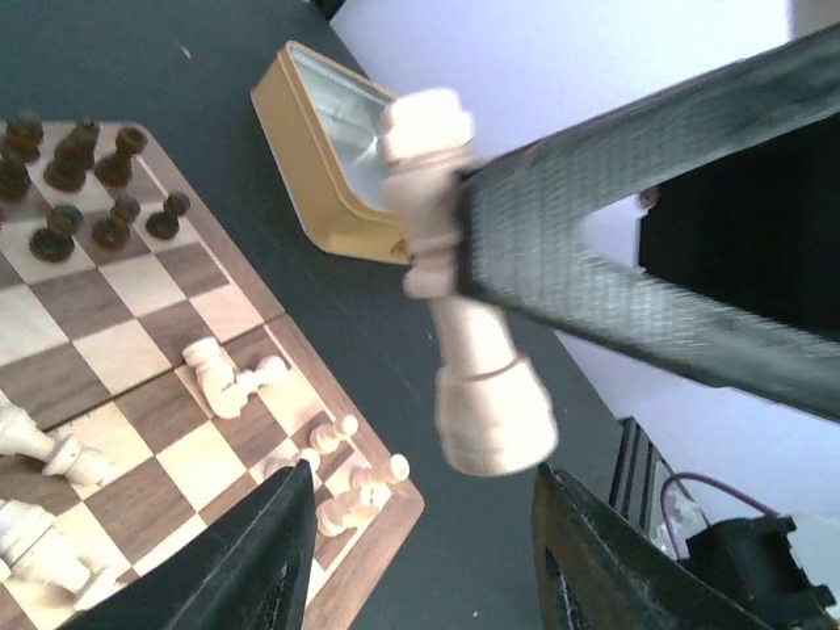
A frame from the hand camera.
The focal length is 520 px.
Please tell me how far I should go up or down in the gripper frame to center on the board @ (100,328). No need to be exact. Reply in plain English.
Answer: The gripper should go 1 in down.
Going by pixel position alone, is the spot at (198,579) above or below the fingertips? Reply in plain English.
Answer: The spot at (198,579) appears below the fingertips in the image.
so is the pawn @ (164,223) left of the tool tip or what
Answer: Yes
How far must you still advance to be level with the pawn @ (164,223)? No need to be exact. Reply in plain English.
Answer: Around 7 in forward.
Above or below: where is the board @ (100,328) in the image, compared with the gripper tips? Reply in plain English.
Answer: The board @ (100,328) appears above the gripper tips in the image.
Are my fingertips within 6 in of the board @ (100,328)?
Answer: No
